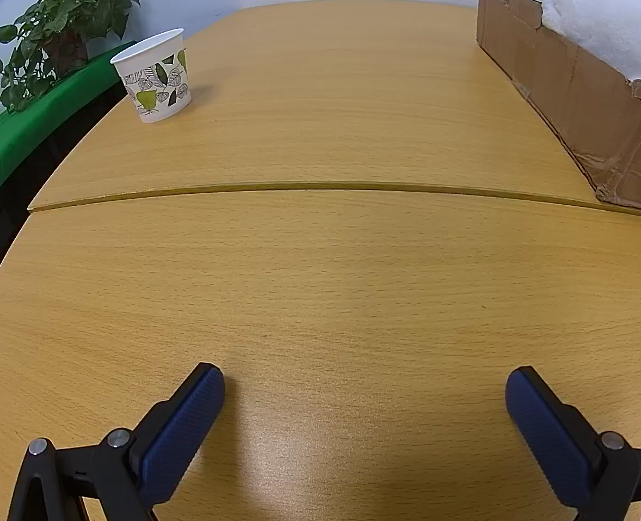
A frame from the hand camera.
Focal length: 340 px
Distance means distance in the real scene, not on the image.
point-to-point distance point 336,310–point 369,209	5.5 cm
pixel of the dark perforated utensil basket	can't see any dark perforated utensil basket
viewer distance to the brown cardboard box at 634,132	10.7 cm
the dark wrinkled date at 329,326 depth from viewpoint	can't see any dark wrinkled date
point 128,310 depth estimate	13.8 cm
